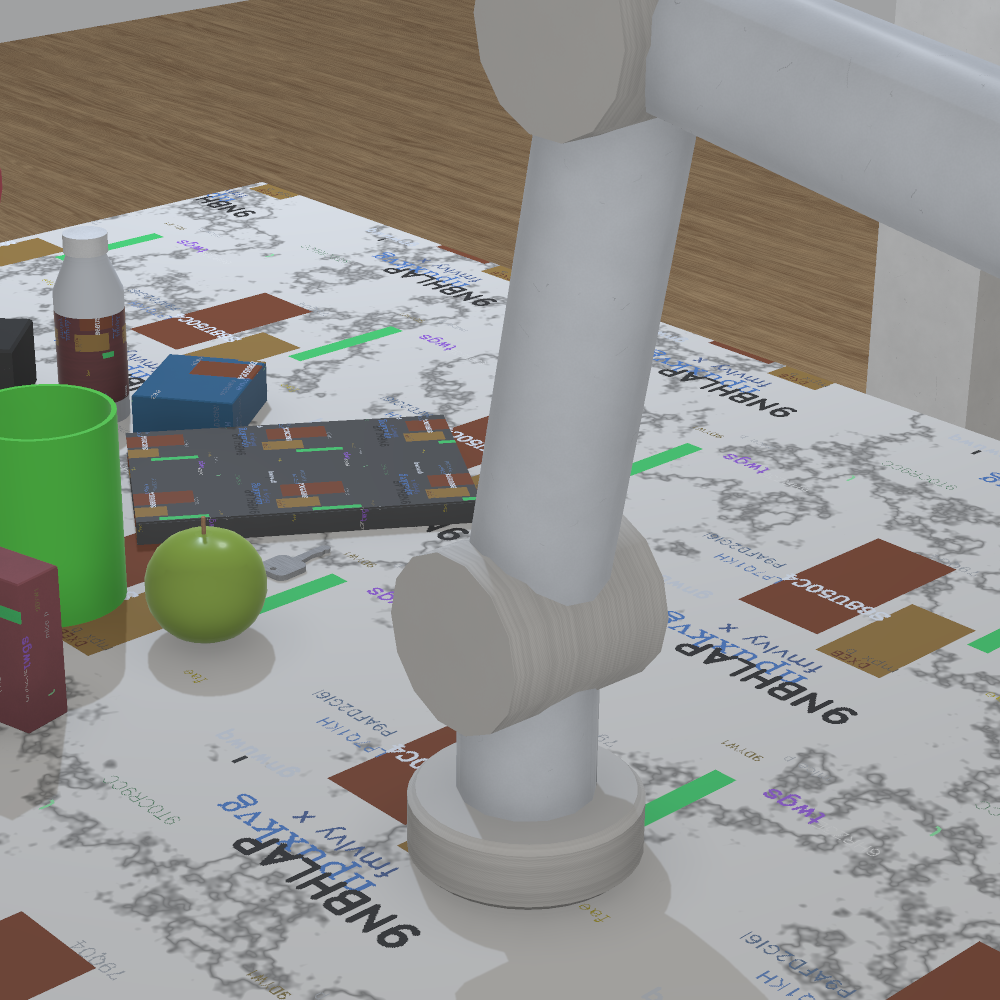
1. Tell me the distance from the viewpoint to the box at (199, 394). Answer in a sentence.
That's 1.62 meters.
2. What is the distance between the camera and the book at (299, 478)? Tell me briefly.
Estimated at 1.53 meters.
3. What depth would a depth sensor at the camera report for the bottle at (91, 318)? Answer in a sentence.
Its depth is about 1.61 meters.
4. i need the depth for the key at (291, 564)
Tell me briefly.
About 1.44 meters from the camera.
